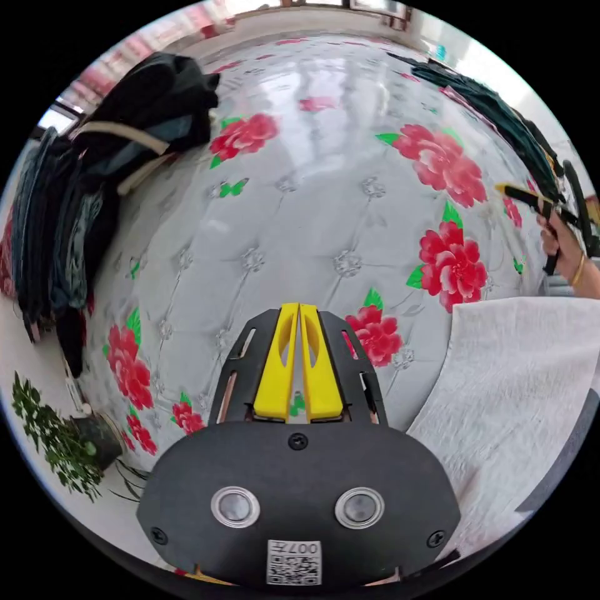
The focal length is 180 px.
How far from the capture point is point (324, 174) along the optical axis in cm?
22.7

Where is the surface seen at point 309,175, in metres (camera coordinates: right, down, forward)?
(0.010, -0.200, 0.229)

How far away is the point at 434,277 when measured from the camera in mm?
213

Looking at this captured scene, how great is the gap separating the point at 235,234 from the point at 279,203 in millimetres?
81

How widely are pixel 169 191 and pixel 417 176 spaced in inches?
18.80

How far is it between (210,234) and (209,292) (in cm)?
9.5

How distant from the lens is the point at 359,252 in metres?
0.225

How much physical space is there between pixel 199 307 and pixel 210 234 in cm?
11.8

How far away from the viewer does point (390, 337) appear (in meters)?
0.220

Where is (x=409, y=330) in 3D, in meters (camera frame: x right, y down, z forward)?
(0.149, 0.036, 0.217)

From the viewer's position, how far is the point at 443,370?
0.209 metres

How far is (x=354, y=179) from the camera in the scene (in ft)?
0.729

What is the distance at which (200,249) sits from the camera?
246 mm

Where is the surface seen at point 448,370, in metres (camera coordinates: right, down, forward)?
(0.230, 0.104, 0.207)

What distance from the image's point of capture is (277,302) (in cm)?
23.6

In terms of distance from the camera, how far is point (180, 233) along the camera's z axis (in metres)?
0.251

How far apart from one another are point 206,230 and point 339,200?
213 millimetres

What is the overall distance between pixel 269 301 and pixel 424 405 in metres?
0.290
